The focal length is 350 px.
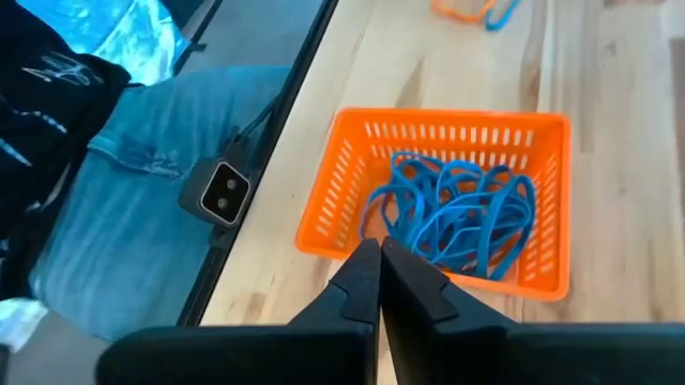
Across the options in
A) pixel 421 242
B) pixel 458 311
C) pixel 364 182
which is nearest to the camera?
pixel 458 311

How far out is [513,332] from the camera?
36 mm

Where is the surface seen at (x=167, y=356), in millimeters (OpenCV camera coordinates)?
(-18, 16, 34)

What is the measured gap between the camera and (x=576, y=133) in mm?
260

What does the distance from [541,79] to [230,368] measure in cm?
32.8

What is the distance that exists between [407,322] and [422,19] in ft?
1.195

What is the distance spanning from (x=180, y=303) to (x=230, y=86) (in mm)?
320

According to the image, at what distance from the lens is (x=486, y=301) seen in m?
0.228

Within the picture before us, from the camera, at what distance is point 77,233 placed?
43.7cm

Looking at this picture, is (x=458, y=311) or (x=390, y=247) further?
(x=390, y=247)

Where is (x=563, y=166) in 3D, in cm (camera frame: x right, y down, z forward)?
(12.1, -1.5, 19.5)

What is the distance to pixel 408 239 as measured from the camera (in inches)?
9.12

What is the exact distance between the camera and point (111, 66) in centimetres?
60.0

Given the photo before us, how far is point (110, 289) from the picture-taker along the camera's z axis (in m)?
0.427

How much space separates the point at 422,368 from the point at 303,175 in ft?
0.859

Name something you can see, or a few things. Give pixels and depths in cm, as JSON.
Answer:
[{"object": "orange basket", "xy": [439, 203], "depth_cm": 23.3}]

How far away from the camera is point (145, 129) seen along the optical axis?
20.30 inches

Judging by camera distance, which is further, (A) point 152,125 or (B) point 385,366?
(A) point 152,125
